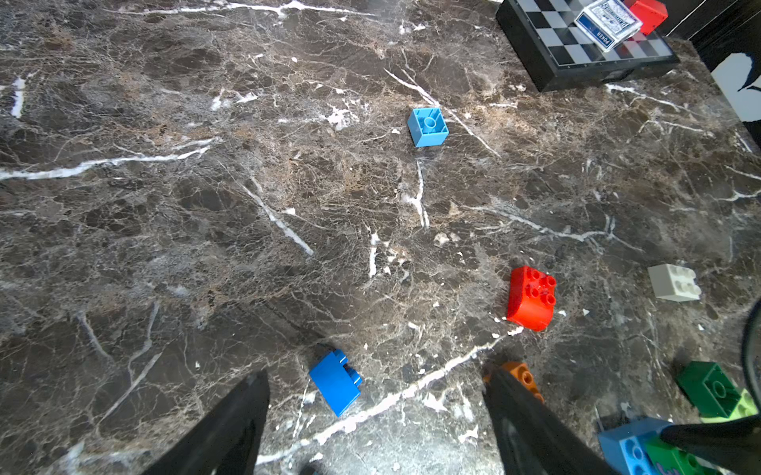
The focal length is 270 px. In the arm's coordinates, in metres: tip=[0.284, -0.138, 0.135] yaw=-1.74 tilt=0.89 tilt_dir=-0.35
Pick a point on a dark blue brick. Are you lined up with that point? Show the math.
Dark blue brick: at (335, 382)
Spot straight below the gripper: (343, 367)
Offset right in the picture: about -0.005 m
Offset up in the picture: about -0.008 m
Picture right, in the arm's axes = (cos(yaw), sin(yaw)) = (cos(-1.74), sin(-1.74)) = (-0.168, -0.986)
Picture up, in the arm's axes = (-sin(yaw), cos(yaw)) = (0.986, -0.168)
Move = offset right * picture right + offset up * picture up = -0.005 * (-0.168, -0.986) + (-0.008) * (0.986, -0.168) = (-0.007, 0.006) m
Target = tip + move = (0.284, -0.138) + (-0.007, 0.006) = (0.277, -0.132) m
Length of the move = sqrt((-0.007)^2 + 0.006^2) = 0.009 m
Lined up (within 0.02 m)? 0.009 < 0.02, so yes
